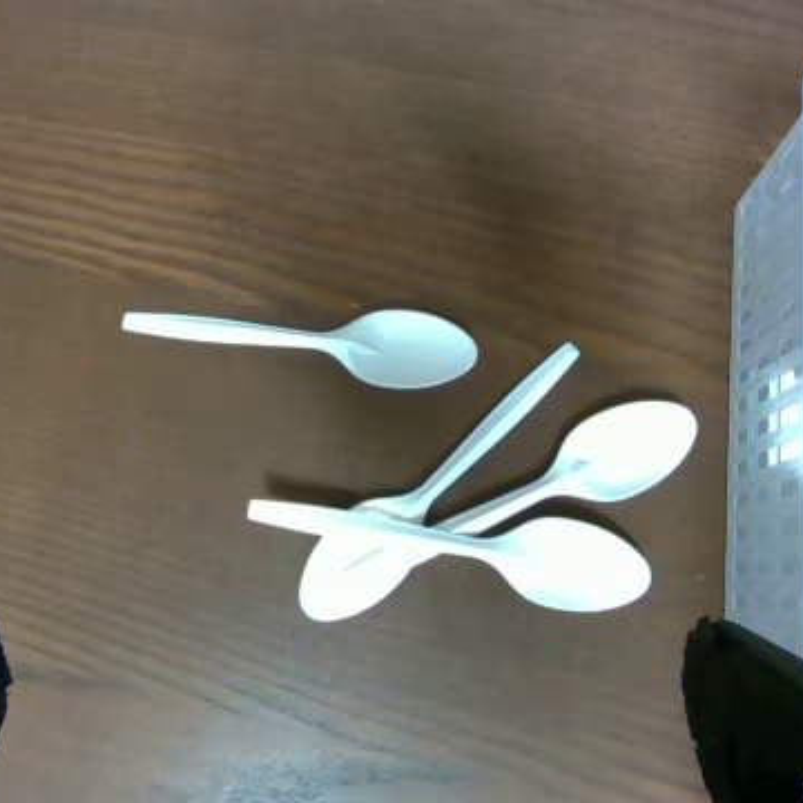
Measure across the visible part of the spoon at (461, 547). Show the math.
Actual size ≈ 17.3 cm
Edges: (249, 512), (650, 579)
Size in the image = sqrt((650 - 249)^2 + (579 - 512)^2) = 407 px
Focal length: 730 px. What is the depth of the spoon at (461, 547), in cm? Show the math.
Distance from the camera = focal length * actual size / size in the image = 730 * 17.3 / 407 = 31.0 cm
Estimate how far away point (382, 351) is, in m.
0.33
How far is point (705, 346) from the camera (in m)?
0.33
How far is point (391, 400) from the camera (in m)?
0.33
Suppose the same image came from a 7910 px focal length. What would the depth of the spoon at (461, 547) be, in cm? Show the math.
Distance from the camera = focal length * actual size / size in the image = 7910 * 17.3 / 407 = 336.2 cm
